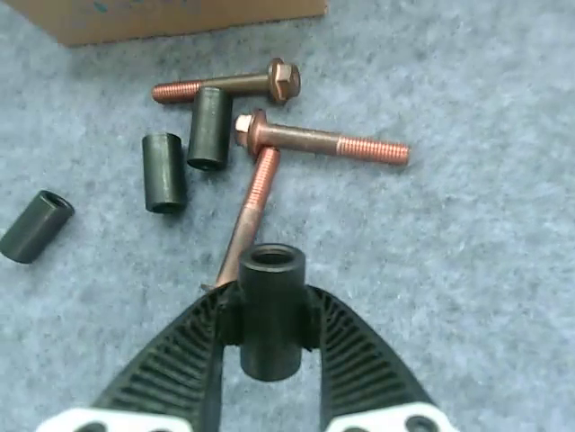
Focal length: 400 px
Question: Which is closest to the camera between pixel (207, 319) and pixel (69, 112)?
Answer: Pixel (207, 319)

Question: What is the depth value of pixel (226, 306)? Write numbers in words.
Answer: Eleven centimetres

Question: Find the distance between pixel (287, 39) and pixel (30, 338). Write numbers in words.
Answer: Nineteen centimetres

